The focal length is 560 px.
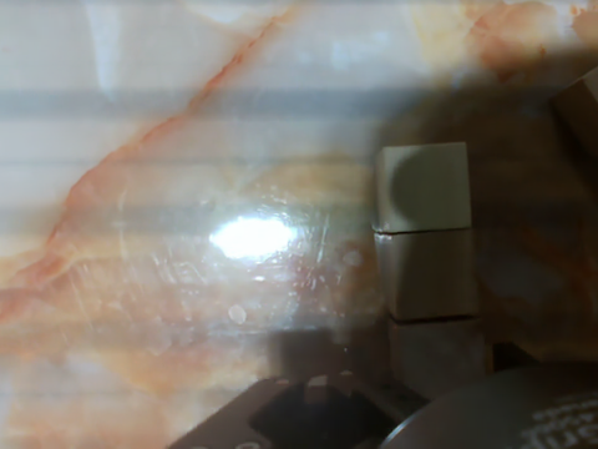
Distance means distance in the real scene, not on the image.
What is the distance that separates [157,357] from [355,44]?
0.147m

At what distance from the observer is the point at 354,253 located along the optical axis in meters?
0.224

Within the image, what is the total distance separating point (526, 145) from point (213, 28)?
5.24 inches

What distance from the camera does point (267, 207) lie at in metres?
0.225

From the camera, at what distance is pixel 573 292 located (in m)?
0.221

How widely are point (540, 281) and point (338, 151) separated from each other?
96 millimetres

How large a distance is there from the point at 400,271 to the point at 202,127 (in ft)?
0.317

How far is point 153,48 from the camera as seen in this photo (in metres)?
0.227

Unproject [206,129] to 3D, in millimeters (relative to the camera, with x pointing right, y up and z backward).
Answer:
(-37, 38, -226)

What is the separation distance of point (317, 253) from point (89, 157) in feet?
0.318

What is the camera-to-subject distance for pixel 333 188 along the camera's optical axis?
0.735 ft

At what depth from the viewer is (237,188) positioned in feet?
0.739

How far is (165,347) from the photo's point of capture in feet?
0.741

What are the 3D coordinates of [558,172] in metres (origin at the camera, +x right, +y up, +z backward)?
(0.104, 0.021, -0.221)

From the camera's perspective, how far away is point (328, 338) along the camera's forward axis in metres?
0.224

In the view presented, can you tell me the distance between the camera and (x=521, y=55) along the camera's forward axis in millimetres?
222

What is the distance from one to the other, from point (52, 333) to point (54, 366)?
13mm

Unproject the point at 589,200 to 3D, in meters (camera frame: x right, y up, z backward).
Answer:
(0.117, 0.010, -0.221)
